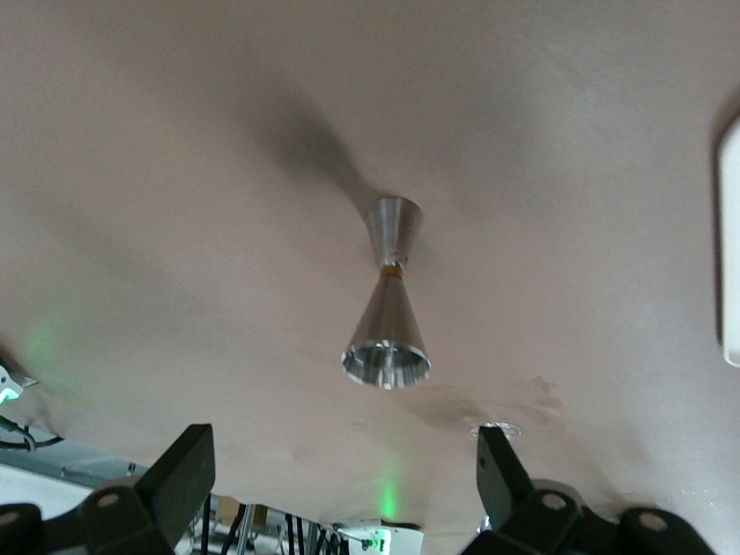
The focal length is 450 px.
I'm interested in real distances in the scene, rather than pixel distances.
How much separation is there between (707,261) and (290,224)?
30.4cm

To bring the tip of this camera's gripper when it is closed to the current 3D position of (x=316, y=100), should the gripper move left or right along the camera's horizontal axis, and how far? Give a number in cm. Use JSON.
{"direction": "left", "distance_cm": 2.1}

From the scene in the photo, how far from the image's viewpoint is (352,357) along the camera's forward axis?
24.0cm

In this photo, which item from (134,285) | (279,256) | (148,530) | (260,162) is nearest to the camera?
(148,530)

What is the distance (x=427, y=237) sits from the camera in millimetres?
322

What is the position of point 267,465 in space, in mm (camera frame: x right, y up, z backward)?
(-185, -320, -780)

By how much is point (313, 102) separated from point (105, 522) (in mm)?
212

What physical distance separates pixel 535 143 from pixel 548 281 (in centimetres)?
13.2

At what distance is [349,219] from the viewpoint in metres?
0.311

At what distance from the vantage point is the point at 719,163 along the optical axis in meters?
0.258

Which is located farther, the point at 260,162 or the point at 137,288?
the point at 137,288

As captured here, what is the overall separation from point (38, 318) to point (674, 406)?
694 mm

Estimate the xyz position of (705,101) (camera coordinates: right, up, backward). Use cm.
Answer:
(17.3, 9.4, -23.1)

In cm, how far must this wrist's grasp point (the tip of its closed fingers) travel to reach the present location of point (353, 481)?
74.0

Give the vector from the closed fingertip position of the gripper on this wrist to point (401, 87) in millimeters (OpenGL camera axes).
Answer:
(25, 165, -70)

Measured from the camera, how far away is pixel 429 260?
34.0 cm

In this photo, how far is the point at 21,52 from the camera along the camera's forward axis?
0.753ft

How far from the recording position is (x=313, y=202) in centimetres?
30.1

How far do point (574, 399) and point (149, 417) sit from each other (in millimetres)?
564

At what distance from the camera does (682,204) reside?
28.5 cm

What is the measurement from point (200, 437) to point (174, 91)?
0.192 metres

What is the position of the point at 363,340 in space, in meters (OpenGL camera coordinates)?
(-0.005, -0.029, -0.225)

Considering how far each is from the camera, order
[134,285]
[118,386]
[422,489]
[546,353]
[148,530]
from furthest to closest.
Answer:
[422,489], [118,386], [546,353], [134,285], [148,530]

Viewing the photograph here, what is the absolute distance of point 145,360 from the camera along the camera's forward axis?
1.618ft

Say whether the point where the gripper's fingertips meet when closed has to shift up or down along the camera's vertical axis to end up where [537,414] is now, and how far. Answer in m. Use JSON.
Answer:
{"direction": "down", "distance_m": 0.102}

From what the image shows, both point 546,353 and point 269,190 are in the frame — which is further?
point 546,353

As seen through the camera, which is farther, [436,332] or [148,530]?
[436,332]
